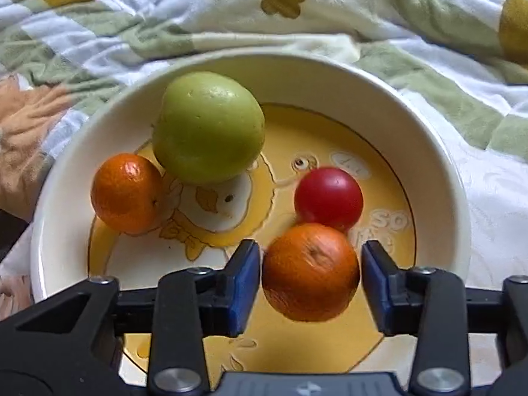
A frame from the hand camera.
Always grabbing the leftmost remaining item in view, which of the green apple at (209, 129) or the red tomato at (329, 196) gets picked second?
the red tomato

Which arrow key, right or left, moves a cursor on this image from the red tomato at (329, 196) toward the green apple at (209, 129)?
left

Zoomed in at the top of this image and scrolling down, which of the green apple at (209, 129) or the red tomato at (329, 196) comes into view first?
the green apple

